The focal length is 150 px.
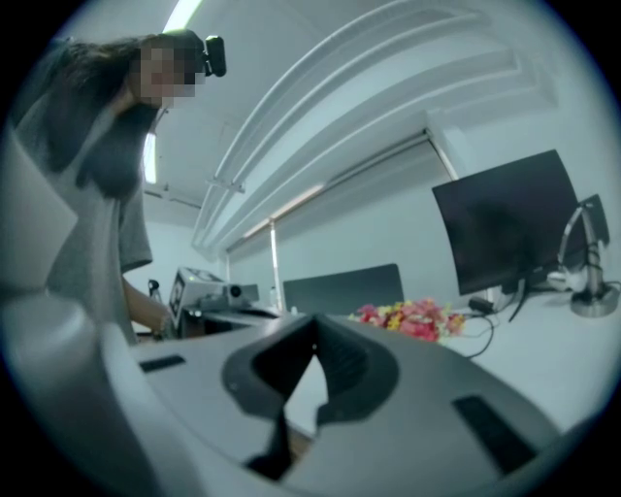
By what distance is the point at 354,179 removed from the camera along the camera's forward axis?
1.05m

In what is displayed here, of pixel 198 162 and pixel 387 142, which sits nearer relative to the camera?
pixel 387 142

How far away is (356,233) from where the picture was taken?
1014mm

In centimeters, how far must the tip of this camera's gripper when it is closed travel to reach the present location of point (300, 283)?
85.5

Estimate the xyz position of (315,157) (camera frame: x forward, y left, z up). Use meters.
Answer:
(1.055, -0.027, 0.699)

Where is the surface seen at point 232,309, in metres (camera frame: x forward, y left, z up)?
(0.168, 0.104, -0.082)

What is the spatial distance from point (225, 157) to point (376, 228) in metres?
1.30

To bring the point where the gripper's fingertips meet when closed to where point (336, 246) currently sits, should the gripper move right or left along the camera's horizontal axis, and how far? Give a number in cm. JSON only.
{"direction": "right", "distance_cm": 19.1}

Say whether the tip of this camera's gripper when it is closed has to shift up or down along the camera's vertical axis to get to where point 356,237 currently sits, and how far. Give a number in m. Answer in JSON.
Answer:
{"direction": "up", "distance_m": 0.116}

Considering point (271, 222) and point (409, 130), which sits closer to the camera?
point (409, 130)

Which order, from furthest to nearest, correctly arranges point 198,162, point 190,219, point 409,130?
point 190,219 > point 198,162 > point 409,130

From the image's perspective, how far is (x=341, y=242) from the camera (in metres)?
1.09

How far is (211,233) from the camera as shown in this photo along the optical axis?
236.6 cm

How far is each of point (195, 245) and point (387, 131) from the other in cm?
397.4

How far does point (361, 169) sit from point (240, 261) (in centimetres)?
217.5

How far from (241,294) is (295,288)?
0.80 metres

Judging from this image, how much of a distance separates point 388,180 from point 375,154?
236mm

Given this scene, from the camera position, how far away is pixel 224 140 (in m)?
1.78

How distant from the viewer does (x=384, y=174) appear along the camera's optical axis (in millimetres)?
897

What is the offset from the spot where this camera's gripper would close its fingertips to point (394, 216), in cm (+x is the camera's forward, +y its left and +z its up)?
(73.9, -52.4, 23.7)

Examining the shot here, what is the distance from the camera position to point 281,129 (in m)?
0.86

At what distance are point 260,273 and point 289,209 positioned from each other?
0.91 metres

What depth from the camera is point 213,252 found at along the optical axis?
10.472ft

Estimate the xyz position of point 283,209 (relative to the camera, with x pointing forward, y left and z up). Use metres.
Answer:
(1.570, 0.314, 0.407)

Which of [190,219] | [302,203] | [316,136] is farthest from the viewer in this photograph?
[190,219]

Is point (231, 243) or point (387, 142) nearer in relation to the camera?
point (387, 142)

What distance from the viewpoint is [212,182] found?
3.823 feet
